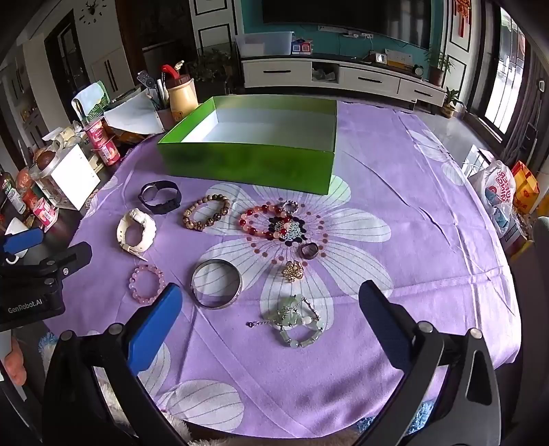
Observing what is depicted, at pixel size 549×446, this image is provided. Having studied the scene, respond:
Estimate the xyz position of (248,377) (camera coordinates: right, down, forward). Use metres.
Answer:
(-0.022, 0.147, 0.161)

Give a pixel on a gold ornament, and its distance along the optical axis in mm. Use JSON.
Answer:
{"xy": [292, 271], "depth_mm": 216}

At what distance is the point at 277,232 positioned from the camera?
0.842ft

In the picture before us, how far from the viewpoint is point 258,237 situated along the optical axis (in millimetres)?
260

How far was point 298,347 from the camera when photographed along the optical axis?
0.178m

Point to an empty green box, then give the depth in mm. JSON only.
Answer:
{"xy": [247, 165], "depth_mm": 286}

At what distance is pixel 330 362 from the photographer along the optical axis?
16.6 centimetres

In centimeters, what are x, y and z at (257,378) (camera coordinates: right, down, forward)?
(-1.3, 14.8, 16.0)

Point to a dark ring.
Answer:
[309, 250]

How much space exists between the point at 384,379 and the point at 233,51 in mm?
2304

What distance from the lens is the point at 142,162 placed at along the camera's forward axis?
1.281 feet

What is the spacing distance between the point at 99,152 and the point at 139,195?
0.918ft

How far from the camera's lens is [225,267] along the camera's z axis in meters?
0.237

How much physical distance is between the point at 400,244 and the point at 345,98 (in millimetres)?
1861

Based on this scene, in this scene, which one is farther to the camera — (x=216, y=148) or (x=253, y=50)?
(x=253, y=50)

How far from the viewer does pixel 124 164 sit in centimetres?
39.7

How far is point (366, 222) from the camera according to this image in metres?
0.262

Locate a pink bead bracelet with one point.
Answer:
(148,283)

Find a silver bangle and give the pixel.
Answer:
[216,283]

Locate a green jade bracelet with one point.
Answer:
[297,323]

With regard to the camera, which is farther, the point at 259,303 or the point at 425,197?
the point at 425,197

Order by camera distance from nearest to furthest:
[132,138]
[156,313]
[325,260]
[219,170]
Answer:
[156,313]
[325,260]
[219,170]
[132,138]

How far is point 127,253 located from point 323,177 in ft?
0.978
